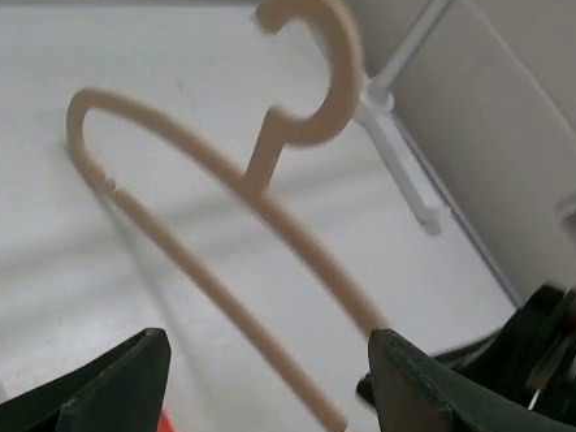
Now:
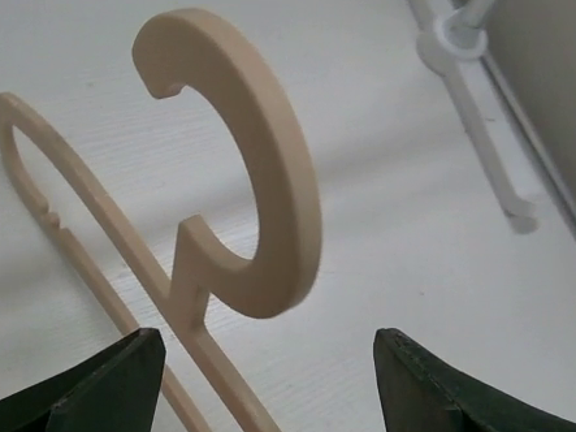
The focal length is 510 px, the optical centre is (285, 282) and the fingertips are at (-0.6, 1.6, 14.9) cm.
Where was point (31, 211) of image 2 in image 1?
[89, 181]
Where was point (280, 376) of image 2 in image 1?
[287, 331]
